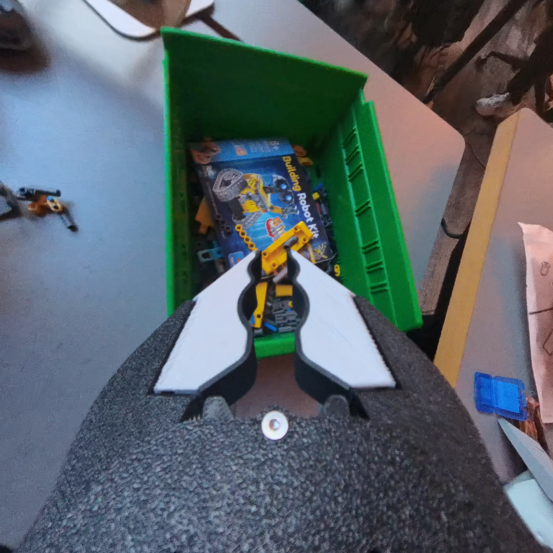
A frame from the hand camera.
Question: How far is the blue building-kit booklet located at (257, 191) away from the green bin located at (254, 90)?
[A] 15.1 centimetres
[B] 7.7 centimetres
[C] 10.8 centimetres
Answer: C

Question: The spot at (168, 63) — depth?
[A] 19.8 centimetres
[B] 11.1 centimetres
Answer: A

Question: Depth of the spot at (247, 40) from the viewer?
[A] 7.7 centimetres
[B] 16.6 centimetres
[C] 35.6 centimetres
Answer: C

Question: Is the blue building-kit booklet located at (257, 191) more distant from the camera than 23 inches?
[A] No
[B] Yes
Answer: A

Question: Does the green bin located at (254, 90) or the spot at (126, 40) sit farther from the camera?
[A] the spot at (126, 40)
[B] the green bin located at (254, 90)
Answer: A

